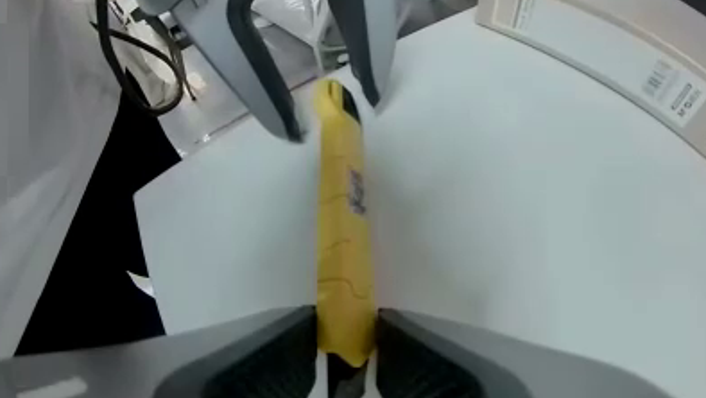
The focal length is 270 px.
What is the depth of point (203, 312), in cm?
11.7
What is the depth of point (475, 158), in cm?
14.8
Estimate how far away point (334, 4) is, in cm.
14.3
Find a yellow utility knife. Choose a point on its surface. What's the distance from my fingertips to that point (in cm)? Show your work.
Where the fingertips would meet: pixel (337, 303), depth ≈ 10.7 cm
Yellow utility knife: pixel (343, 221), depth ≈ 12.7 cm
Ahead = object depth − fingertip depth = 12.7 − 10.7 = 2.0 cm
Right of the fingertips ≈ 0.2 cm
Down from the fingertips ≈ -3.2 cm
Straight-line distance = √(ahead² + right² + down²) = √(2.0² + 0.2² + (-3.2)²) = 3.8 cm
